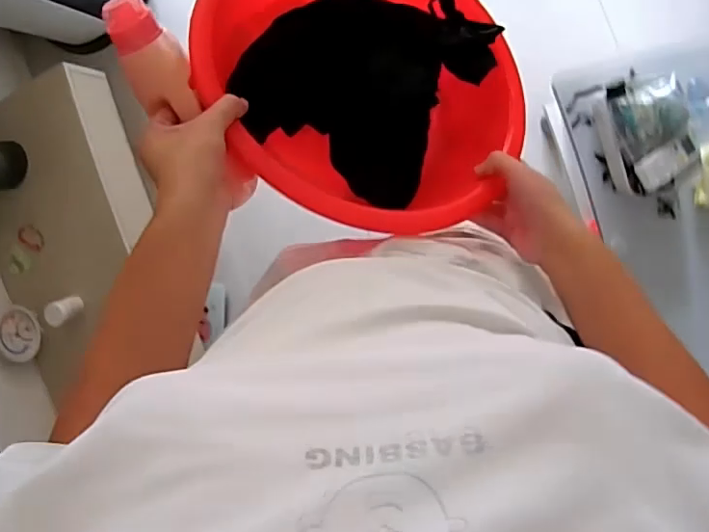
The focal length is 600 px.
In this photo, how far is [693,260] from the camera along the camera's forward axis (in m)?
1.02

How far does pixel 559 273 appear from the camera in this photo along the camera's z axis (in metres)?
0.52

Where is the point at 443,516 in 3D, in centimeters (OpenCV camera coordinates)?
(3.6, 9.6, 21.4)

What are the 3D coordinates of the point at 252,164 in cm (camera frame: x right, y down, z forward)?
(-8.6, -8.8, 50.4)

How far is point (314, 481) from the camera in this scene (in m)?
0.23

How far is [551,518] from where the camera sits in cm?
21.0

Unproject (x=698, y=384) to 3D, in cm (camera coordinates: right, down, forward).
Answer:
(28.6, 8.6, 42.5)

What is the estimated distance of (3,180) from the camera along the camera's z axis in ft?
3.65

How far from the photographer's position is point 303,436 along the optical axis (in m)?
0.25

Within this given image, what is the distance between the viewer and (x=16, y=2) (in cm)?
108.8

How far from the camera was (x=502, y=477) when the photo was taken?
8.97 inches

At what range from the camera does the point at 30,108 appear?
1.20 metres
